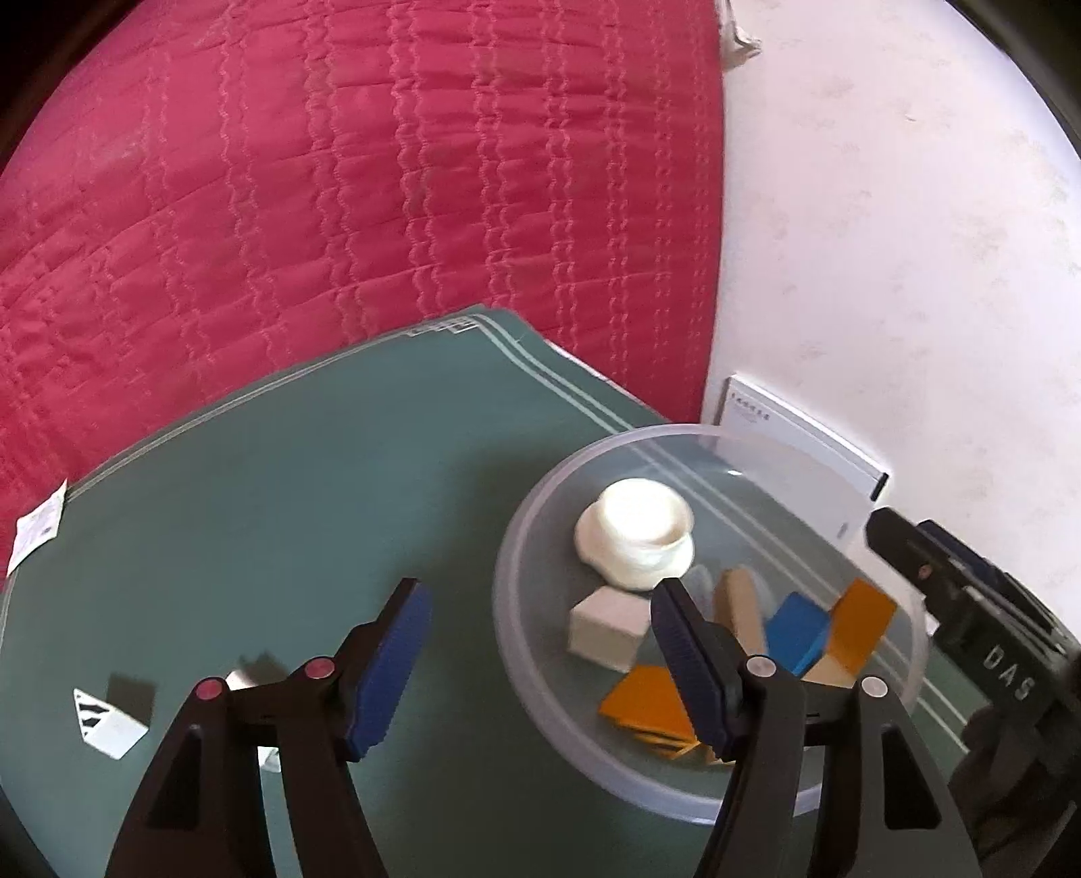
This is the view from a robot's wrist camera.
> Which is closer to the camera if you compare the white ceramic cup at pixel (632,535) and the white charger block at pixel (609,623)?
white charger block
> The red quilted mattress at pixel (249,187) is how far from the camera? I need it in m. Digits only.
0.279
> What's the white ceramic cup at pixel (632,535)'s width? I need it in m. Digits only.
0.059
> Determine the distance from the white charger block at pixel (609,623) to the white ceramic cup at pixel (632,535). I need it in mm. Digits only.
56
